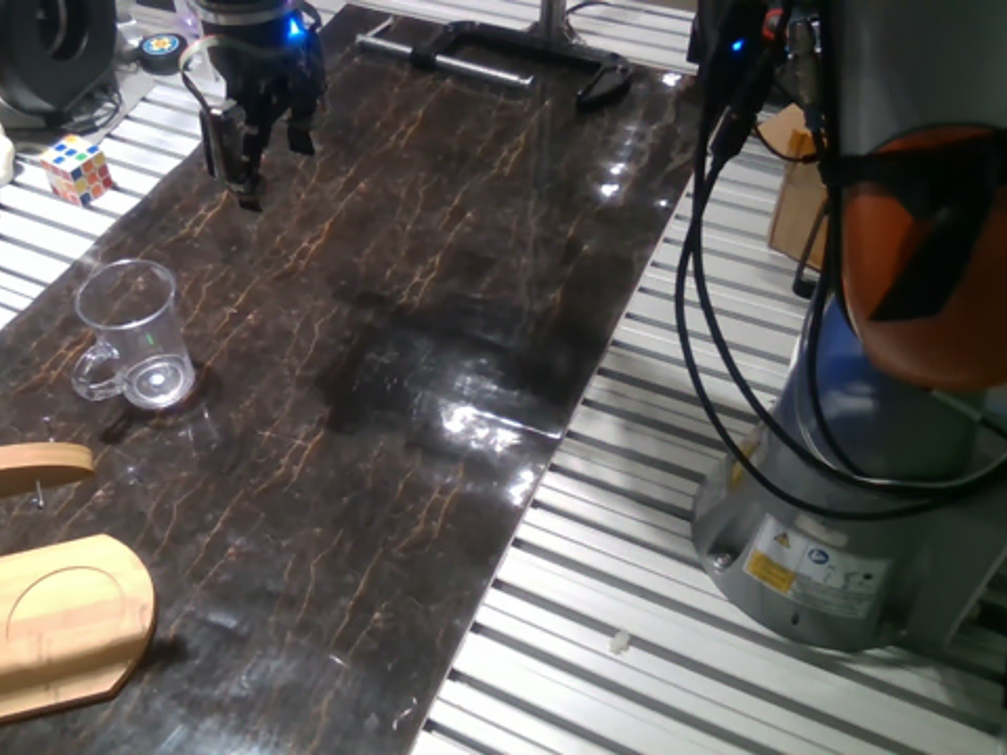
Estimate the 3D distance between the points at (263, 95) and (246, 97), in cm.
2.1
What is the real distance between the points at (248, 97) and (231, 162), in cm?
5.0
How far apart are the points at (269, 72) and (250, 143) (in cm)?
6.2
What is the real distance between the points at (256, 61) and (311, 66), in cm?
10.5
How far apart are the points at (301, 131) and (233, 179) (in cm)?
11.9
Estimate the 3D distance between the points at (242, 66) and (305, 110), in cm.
11.2
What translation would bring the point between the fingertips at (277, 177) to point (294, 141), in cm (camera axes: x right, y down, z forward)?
1.2, -3.6, 2.1
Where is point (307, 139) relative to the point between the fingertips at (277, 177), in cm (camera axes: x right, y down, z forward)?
2.4, -3.6, 1.3
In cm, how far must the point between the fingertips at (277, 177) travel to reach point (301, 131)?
4.7
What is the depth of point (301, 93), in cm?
78.5
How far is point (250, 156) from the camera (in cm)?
75.7
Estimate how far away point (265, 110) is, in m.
0.747
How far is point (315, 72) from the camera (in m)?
0.807
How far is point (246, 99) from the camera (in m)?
0.730
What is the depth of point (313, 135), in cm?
83.9
